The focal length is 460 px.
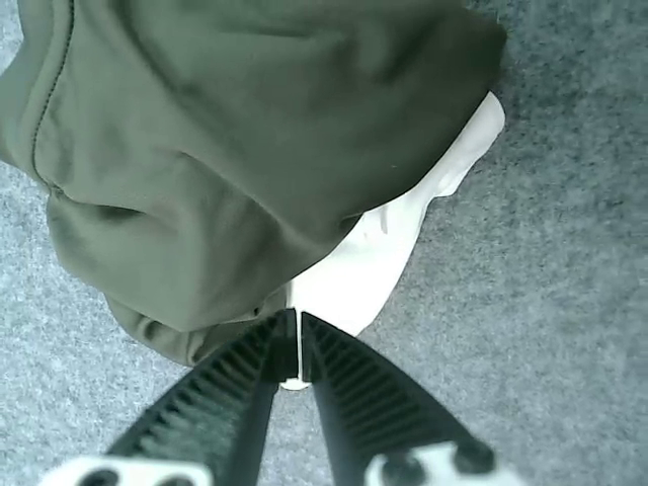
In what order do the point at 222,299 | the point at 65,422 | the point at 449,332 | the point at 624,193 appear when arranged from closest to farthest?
the point at 222,299 < the point at 624,193 < the point at 449,332 < the point at 65,422

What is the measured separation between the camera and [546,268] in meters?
0.219

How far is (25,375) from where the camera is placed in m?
0.295

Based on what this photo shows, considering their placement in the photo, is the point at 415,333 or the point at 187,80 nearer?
the point at 187,80

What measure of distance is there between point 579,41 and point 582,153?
0.157ft

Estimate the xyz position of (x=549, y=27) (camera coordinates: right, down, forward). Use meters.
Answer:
(0.098, -0.093, 0.197)

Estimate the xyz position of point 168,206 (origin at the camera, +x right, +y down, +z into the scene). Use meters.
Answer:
(-0.056, -0.014, 0.166)

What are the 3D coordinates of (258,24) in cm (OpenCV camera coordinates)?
(-2.3, -7.9, 16.6)

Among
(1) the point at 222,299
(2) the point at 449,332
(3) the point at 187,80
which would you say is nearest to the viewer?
(3) the point at 187,80

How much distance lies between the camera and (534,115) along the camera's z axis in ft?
0.675

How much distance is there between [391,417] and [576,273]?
16.8 cm

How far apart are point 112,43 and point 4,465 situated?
0.312 metres

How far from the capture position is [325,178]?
16.5 cm

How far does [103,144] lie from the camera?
168 mm

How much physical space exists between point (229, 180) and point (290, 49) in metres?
0.053

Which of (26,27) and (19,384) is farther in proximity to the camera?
(19,384)

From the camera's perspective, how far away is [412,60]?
0.172 metres

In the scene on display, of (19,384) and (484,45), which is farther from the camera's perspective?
(19,384)

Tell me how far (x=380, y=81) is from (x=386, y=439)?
5.23 inches

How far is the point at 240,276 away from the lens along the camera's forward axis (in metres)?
0.176

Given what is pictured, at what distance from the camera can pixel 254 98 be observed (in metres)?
0.163

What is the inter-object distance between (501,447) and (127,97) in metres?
0.241

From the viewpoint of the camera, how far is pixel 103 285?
0.199 m
